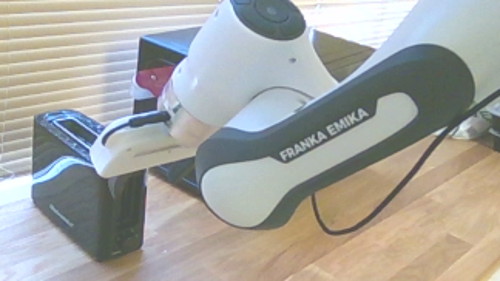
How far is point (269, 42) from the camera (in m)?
0.529
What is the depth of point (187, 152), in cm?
72.3
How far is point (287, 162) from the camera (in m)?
0.481
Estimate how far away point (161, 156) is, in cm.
69.7
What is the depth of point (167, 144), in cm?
67.9
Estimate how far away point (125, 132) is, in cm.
62.8
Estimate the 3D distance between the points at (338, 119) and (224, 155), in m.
0.109
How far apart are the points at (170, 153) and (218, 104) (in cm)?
13.0
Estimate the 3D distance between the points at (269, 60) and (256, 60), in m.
0.011
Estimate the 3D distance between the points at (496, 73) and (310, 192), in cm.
16.3
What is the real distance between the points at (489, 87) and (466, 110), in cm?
2.1
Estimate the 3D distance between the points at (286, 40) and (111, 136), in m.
0.207
